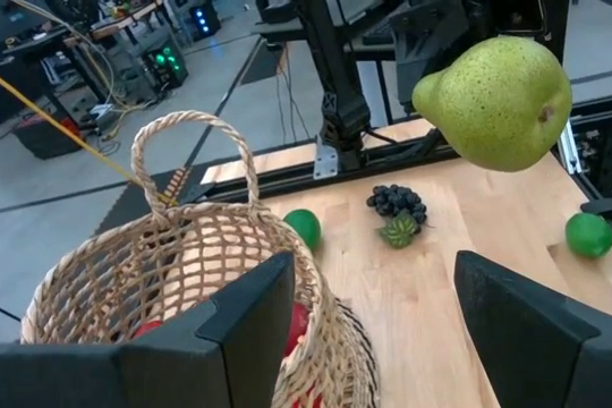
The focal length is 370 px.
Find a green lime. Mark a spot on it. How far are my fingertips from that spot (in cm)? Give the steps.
Where the fingertips would meet: at (378, 271), depth ~ 11.0 cm
Green lime: at (588, 231), depth ~ 45.9 cm
Ahead = object depth - fingertip depth = 45.9 - 11.0 = 34.9 cm
Right of the fingertips ~ 29.9 cm
Down from the fingertips ~ 1.2 cm
Straight-line distance = sqrt(ahead**2 + right**2 + down**2) = sqrt(34.9**2 + 29.9**2 + 1.2**2) = 46.0 cm
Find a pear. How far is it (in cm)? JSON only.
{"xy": [495, 100], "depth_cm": 18.9}
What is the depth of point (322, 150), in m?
0.806
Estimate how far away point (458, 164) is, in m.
0.693
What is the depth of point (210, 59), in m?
5.126
